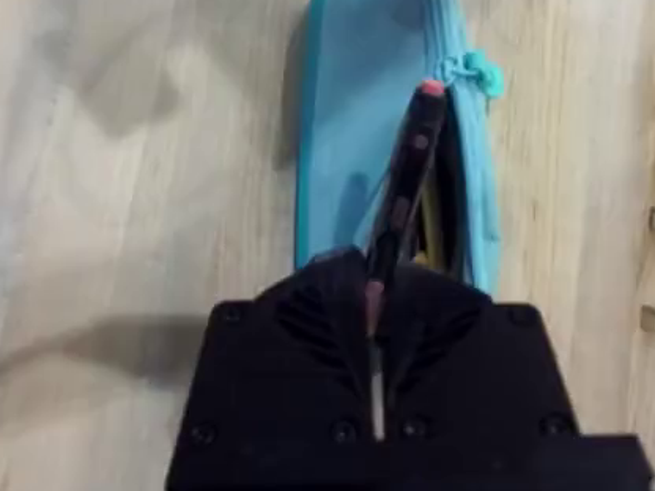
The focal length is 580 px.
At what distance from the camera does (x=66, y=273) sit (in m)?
0.30

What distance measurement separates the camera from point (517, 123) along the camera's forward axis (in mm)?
364

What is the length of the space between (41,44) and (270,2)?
0.12 metres

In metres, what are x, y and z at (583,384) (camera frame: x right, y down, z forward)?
(0.163, 0.089, 0.359)

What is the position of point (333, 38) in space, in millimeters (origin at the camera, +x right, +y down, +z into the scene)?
(3, -108, 298)

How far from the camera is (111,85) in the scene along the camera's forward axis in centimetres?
31.5

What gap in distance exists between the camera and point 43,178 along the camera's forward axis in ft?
1.00

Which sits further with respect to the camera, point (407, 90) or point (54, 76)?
point (54, 76)

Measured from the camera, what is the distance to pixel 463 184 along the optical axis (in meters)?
0.26

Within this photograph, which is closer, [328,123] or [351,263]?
[351,263]

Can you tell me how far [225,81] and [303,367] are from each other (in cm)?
22.5

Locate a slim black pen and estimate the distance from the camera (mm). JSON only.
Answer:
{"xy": [403, 175], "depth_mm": 179}

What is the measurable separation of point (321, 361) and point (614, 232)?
0.30 m

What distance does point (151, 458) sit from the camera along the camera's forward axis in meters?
0.30

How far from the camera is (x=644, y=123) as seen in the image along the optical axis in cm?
38.5

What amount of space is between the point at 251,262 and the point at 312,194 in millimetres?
52

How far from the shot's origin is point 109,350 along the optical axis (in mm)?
305
